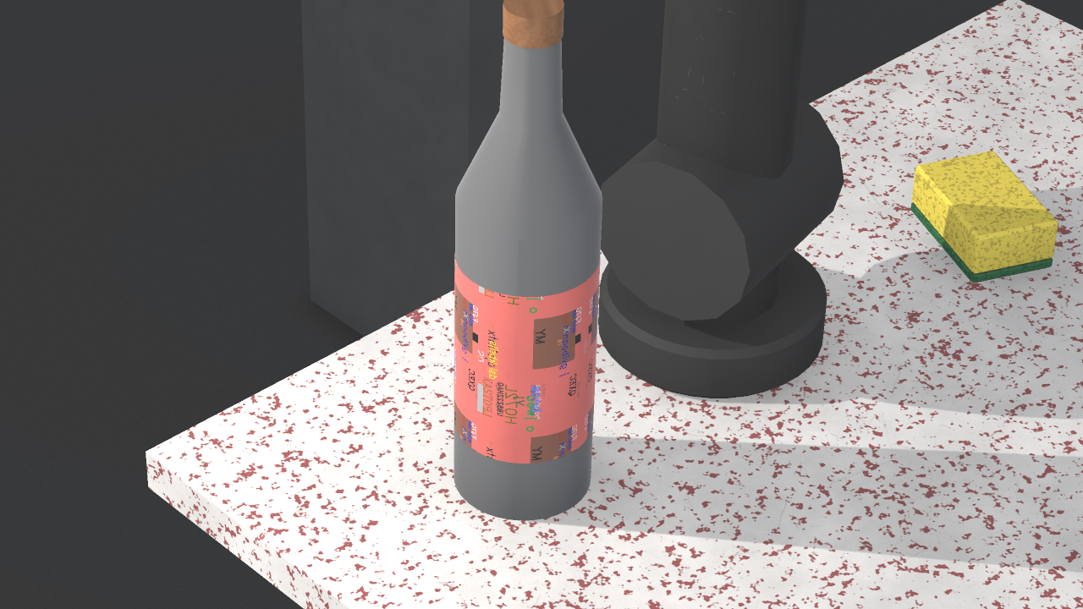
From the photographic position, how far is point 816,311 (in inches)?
65.31

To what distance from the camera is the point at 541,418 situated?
1.515 metres

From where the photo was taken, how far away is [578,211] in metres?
1.453

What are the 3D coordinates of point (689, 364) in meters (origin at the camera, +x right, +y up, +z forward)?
(0.085, -0.034, 1.630)

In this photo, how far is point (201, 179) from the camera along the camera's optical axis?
346.3 centimetres

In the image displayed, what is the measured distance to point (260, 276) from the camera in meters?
3.303

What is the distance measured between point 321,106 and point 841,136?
4.230 feet

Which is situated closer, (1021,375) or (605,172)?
(1021,375)

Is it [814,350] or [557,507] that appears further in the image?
[814,350]

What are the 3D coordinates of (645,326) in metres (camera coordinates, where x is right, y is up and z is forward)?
(0.059, -0.013, 1.642)

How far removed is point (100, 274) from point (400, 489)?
1783mm

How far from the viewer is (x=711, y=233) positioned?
1.582 m

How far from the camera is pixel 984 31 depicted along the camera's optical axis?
1.990 m

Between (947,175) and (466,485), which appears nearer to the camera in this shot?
(466,485)

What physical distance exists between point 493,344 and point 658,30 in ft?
7.618

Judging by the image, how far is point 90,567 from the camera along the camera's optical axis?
288.8 centimetres

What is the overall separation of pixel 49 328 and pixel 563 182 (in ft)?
6.094
